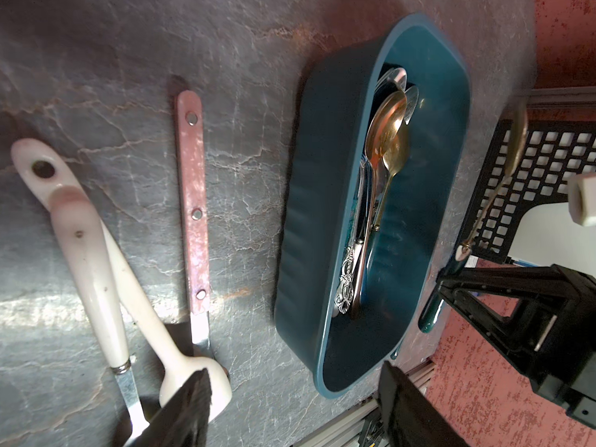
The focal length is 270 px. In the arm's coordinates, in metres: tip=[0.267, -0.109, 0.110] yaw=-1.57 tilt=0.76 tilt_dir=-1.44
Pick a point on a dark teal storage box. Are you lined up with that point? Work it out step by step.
Dark teal storage box: at (343, 347)
Going straight down, the gripper lands at: (194, 282)
Offset right in the image ~ 0.117 m
Offset up in the image ~ -0.105 m
Image right, in the arm's axes = (cos(yaw), sin(yaw)) = (cos(-1.57), sin(-1.57)) = (0.001, -1.000)
Image up, in the arm's axes = (-sin(yaw), cos(yaw)) = (1.000, 0.001)
Move = offset right * image right + offset up * image up = 0.117 * (0.001, -1.000) + (-0.105) * (1.000, 0.001) = (-0.105, -0.117) m
Target = tip + move = (0.267, -0.109) + (-0.105, -0.117) = (0.162, -0.226) m
Distance to move = sqrt((-0.105)**2 + (-0.117)**2) = 0.157 m
Lined up (within 0.02 m)? 0.157 >= 0.02, so no
